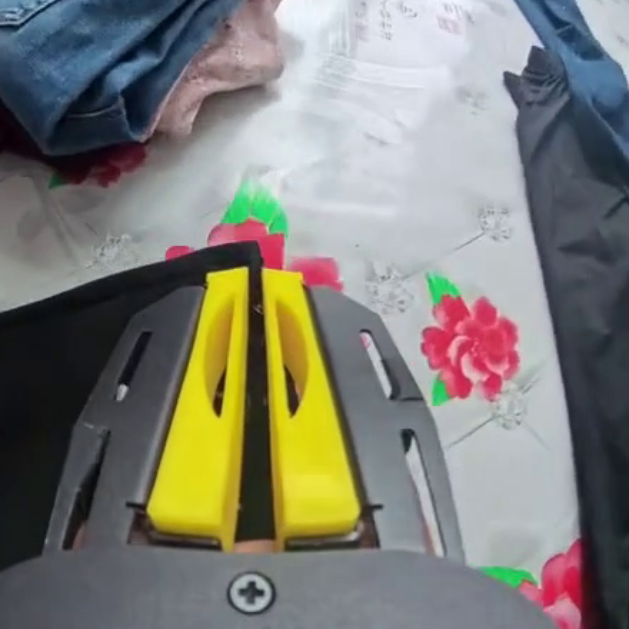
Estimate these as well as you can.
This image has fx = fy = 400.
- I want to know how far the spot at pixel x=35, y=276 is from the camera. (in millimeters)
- 259mm.
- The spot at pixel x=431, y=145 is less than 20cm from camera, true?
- No.
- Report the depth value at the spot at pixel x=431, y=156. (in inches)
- 14.0in.
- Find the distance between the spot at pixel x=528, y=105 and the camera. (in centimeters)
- 39.2cm.
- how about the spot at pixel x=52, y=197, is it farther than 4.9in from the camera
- Yes.
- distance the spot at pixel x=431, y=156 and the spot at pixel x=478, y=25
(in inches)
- 11.3in.
